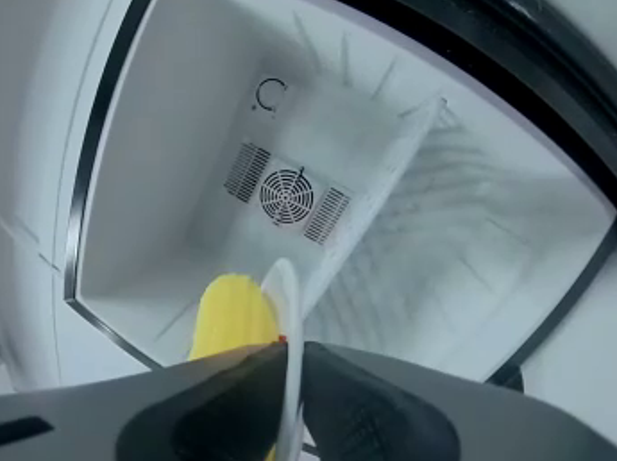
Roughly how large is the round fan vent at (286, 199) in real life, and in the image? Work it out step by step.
True size ≈ 8.2 cm
Edge pixels: (286, 170), (286, 224)
Size in pixels = 224 - 170 = 54 px
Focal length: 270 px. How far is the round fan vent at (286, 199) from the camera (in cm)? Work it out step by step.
Distance = focal length × true size / size in pixels = 270 × 8.2 / 54 = 41.0 cm
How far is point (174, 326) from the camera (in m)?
0.308
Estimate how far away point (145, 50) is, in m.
0.189
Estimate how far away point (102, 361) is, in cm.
126.3
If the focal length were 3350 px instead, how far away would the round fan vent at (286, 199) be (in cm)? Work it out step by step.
Distance = focal length × true size / size in pixels = 3350 × 8.2 / 54 = 508.7 cm
